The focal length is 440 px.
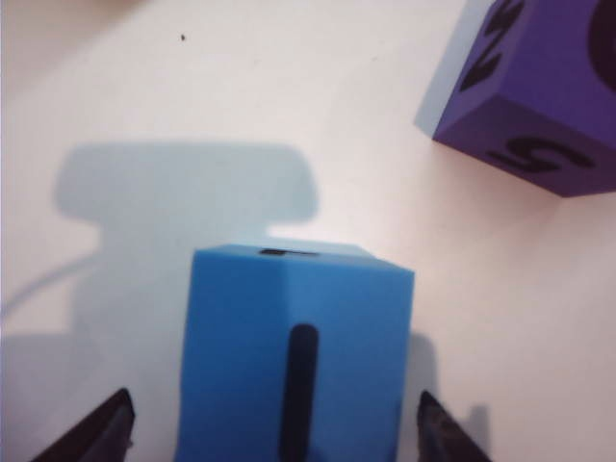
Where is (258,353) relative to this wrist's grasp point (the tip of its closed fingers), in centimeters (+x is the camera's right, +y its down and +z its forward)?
(-0.3, -1.1, 0.0)

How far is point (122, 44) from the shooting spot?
0.471 ft

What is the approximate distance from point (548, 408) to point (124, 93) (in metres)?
0.176

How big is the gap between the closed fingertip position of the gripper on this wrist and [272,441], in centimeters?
0.7

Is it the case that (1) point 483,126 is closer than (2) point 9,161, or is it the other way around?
(1) point 483,126

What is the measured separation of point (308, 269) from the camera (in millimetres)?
96

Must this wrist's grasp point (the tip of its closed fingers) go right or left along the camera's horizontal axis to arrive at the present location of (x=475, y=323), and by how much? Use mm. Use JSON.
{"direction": "right", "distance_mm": 63}

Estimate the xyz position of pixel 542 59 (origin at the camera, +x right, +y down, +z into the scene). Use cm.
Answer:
(5.1, -3.9, 9.9)

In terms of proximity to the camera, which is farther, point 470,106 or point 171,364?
point 171,364

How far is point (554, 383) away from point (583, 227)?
0.176ft

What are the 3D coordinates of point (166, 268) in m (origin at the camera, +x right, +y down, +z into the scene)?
(-0.049, 0.012, 0.144)

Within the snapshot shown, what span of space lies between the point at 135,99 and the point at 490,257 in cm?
12.9

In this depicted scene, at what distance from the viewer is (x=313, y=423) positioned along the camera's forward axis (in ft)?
0.314

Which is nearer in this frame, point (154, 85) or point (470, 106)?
point (470, 106)

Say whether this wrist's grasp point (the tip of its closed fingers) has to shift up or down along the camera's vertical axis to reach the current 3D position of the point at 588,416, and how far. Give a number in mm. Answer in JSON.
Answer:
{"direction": "down", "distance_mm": 25}

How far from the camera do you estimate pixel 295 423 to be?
0.095 m

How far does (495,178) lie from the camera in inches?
5.81

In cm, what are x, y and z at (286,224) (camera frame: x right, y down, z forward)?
(-1.0, -0.2, 14.5)

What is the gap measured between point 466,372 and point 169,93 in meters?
0.135

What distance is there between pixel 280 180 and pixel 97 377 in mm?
88

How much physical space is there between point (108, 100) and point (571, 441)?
19.2 centimetres

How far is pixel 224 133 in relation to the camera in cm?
14.5

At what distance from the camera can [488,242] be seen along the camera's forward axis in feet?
0.484

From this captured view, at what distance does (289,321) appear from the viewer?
0.095 meters

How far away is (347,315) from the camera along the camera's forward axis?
96mm
